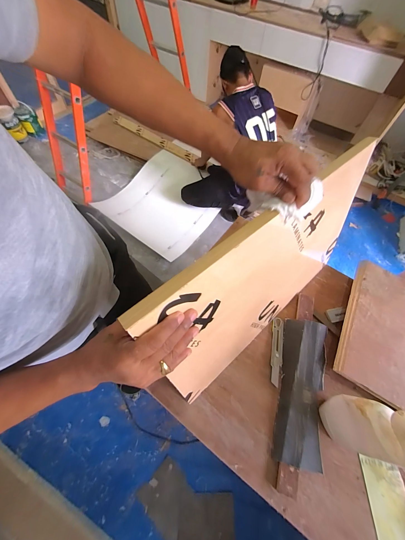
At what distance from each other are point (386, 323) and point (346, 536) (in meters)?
0.449

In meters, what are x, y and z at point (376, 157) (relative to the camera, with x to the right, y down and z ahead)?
(1.534, -0.993, 1.917)

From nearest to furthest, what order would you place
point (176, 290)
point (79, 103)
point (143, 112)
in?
point (176, 290)
point (143, 112)
point (79, 103)

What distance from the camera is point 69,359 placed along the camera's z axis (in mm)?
281

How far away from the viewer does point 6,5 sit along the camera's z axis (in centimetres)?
17.1

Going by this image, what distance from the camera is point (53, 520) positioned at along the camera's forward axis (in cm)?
89.5

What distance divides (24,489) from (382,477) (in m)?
1.335

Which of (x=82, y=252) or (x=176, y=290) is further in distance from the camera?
(x=82, y=252)

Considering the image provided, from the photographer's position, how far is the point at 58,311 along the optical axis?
0.283m

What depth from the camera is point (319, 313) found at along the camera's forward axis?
0.620 meters

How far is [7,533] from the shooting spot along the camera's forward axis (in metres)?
0.846

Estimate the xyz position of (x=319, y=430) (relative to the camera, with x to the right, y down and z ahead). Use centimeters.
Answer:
(26.3, 36.0, 48.7)

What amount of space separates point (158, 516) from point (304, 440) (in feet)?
3.169

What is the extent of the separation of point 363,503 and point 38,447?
1273 millimetres

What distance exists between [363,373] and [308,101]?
2641 millimetres

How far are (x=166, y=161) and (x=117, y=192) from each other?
0.535 meters

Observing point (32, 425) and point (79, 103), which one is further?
point (79, 103)

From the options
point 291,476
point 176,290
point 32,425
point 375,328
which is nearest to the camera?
point 176,290

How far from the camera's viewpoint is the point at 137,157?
2085 mm

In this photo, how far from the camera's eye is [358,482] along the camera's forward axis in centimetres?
45.1

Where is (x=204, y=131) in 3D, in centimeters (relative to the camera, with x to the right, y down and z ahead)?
(0.2, -19.3, 30.3)

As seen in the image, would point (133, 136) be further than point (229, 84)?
Yes

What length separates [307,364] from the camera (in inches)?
20.67
